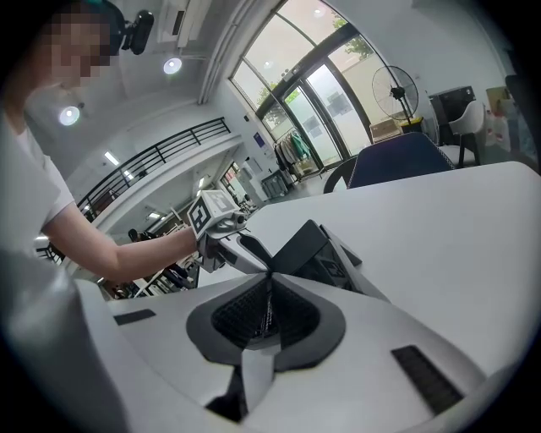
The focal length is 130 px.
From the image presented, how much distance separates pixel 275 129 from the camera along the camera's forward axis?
11.921 feet

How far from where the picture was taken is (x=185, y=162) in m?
3.297

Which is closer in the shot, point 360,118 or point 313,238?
point 313,238

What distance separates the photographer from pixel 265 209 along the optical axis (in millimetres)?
844

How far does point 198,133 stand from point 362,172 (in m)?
5.064

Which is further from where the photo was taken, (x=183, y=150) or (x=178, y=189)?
(x=178, y=189)

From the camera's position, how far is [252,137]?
3.979 metres

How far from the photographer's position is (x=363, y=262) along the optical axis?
7.03 inches

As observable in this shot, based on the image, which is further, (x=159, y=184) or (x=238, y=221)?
(x=159, y=184)

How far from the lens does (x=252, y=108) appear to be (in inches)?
138.75

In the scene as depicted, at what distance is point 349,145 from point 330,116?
820 mm

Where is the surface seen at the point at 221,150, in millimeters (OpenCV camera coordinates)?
(-1654, -2110, 3928)

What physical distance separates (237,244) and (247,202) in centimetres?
581.9

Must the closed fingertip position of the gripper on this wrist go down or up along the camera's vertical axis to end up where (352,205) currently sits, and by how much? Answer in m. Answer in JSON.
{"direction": "up", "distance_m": 0.074}

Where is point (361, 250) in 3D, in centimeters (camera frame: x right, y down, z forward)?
(16.4, 6.9, 19.9)

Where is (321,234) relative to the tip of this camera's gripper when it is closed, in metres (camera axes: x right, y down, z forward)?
(0.072, -0.025, 0.049)

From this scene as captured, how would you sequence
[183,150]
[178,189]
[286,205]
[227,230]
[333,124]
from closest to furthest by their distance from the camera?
[227,230], [286,205], [333,124], [183,150], [178,189]

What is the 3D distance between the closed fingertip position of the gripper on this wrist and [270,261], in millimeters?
108

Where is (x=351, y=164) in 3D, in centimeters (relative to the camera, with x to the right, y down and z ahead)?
(64.8, -38.8, 90.0)

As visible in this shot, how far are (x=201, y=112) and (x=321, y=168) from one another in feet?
15.853

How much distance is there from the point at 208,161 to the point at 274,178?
111.07 inches

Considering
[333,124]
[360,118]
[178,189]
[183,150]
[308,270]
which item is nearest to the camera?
[308,270]

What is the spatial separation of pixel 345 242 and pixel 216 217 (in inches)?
9.96

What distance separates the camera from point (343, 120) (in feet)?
7.659

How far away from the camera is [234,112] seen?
369.6 cm

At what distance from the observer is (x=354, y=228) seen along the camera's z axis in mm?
254

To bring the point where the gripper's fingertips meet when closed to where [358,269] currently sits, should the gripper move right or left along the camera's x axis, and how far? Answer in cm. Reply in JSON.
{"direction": "right", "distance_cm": 15.1}
